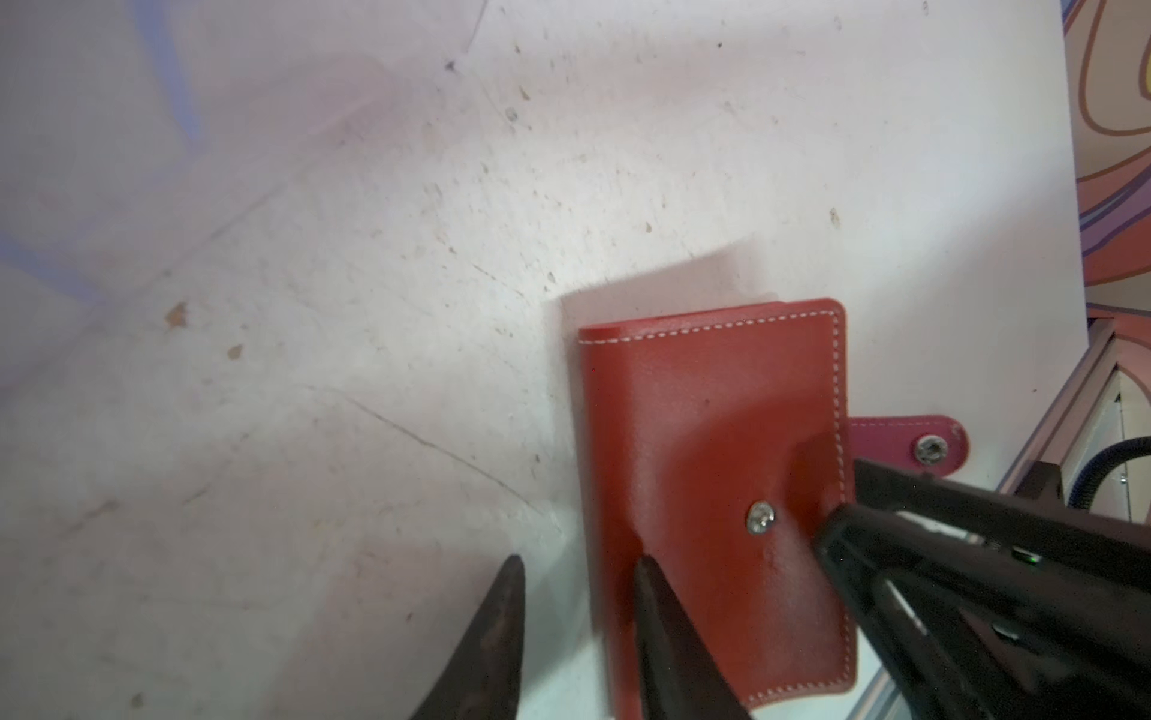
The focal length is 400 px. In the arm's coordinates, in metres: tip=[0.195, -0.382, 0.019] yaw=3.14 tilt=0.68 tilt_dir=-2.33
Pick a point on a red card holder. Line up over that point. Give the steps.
Red card holder: at (705, 437)
Spot straight below the gripper: (556, 566)
Offset right in the picture ≈ 0.031 m
Offset up in the picture ≈ 0.032 m
Picture right, in the arm's axes = (cos(yaw), sin(yaw)) = (cos(3.14), sin(3.14)) = (-1.000, 0.002)
Picture up, in the arm's axes = (-sin(yaw), cos(yaw)) = (-0.002, -1.000)
Move = offset right × picture right + offset up × picture up = 0.031 × (-1.000, 0.002) + 0.032 × (-0.002, -1.000) = (-0.031, -0.032) m
New position = tip + move = (0.195, -0.382) + (-0.031, -0.032) = (0.164, -0.414) m
Distance to move = √((-0.031)² + (-0.032)²) = 0.045 m
Already lined up (within 0.02 m)? 0.045 ≥ 0.02, so no
